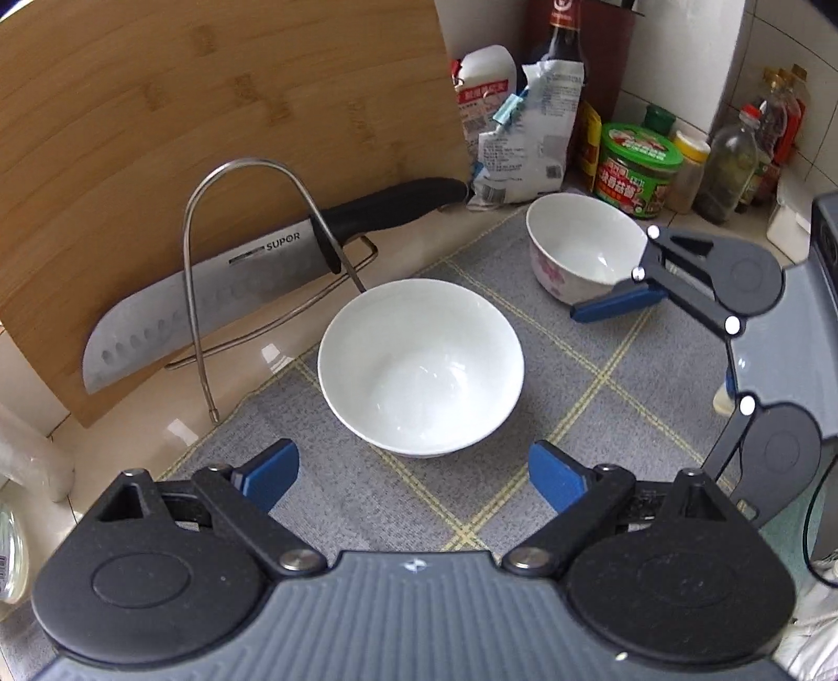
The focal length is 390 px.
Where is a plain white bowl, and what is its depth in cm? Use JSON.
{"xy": [421, 366], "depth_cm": 26.4}
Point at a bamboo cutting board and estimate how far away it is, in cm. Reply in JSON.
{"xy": [210, 131], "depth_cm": 17.0}
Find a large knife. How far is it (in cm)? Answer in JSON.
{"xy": [220, 294], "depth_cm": 21.1}
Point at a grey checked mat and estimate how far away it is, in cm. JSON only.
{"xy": [603, 397], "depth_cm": 25.4}
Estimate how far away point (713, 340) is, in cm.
28.1
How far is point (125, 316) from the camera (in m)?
0.172
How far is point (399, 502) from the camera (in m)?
0.218
